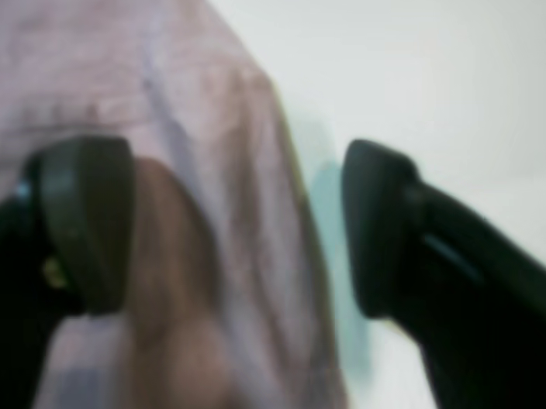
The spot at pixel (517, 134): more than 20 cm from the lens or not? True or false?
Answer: false
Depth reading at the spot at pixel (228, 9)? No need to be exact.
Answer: 12 cm
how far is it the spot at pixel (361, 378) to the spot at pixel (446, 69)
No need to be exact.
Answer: 9 cm
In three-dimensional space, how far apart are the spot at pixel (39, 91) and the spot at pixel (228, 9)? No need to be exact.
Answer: 6 cm
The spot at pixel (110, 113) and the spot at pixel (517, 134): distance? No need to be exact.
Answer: 11 cm
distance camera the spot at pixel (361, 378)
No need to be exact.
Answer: 11 cm
